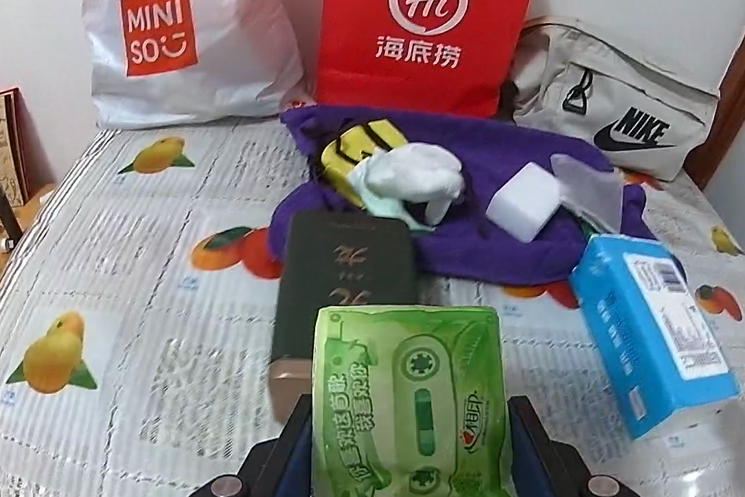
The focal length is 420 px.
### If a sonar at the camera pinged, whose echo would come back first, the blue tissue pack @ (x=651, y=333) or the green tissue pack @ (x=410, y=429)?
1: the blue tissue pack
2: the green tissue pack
2

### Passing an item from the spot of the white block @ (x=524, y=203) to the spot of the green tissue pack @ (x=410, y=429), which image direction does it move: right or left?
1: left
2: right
1

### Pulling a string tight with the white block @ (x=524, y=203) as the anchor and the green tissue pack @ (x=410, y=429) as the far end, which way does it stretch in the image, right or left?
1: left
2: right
1

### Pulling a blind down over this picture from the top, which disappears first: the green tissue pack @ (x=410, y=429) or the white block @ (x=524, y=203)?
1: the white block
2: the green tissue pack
1

